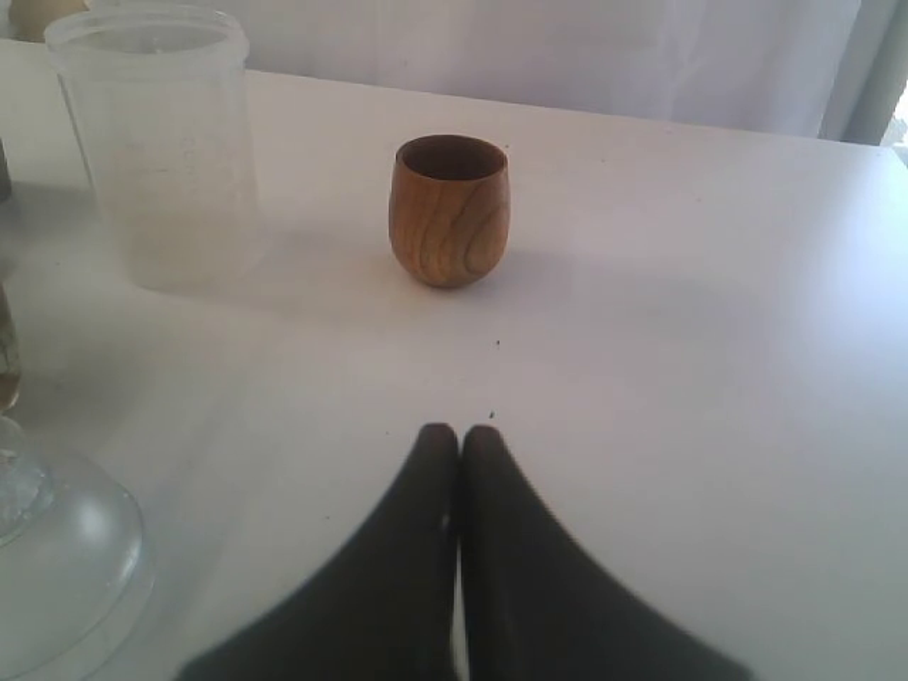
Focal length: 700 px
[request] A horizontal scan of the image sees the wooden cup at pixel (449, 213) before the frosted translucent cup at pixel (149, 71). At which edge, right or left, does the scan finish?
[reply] left
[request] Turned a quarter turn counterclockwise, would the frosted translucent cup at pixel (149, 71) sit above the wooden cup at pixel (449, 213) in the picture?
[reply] no
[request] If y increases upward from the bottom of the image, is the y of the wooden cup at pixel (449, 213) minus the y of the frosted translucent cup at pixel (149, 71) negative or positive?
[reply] negative
